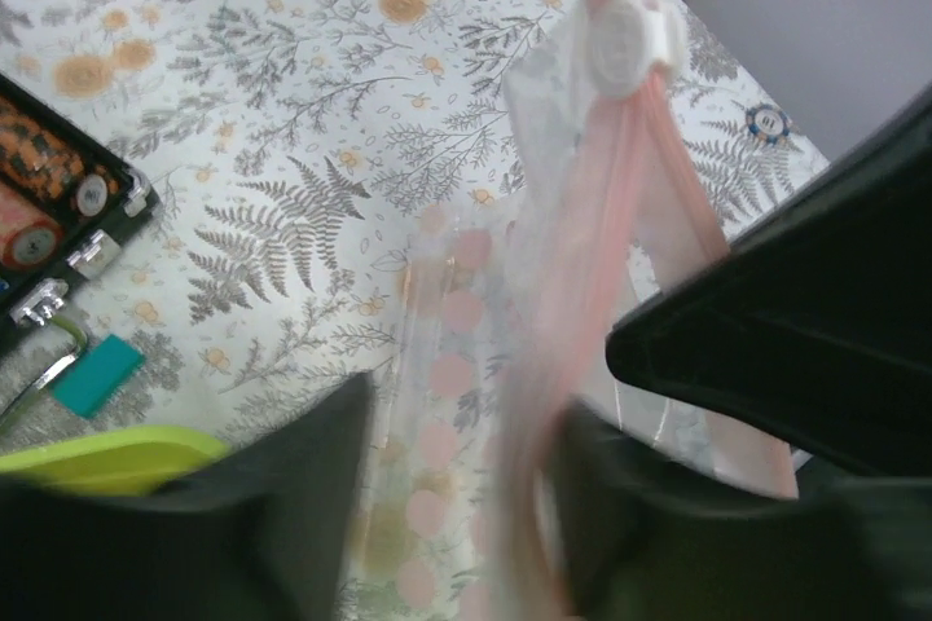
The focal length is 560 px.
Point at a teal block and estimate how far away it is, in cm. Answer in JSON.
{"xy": [105, 368], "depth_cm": 35.0}
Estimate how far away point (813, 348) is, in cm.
9.7
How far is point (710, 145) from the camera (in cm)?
48.1
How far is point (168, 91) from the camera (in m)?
0.43
